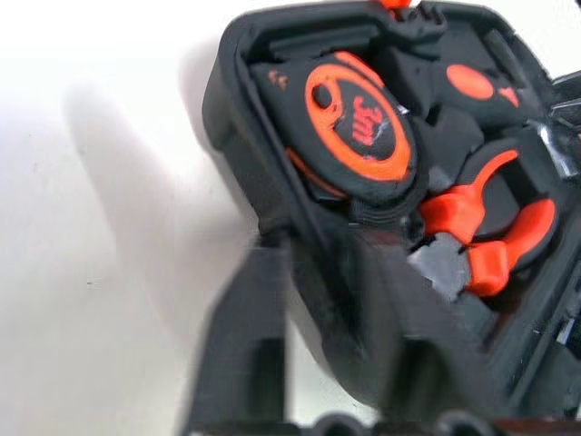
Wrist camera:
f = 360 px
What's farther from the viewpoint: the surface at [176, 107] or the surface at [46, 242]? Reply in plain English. Depth comparison of the surface at [176, 107] and the surface at [46, 242]: the farther is the surface at [176, 107].
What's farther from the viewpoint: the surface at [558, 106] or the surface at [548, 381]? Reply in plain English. Depth comparison of the surface at [558, 106] and the surface at [548, 381]: the farther is the surface at [558, 106].
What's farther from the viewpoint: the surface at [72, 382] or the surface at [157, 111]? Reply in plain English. Depth comparison of the surface at [72, 382] and the surface at [157, 111]: the farther is the surface at [157, 111].
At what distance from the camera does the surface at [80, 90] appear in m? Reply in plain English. The picture puts the surface at [80, 90] at a depth of 0.112 metres.
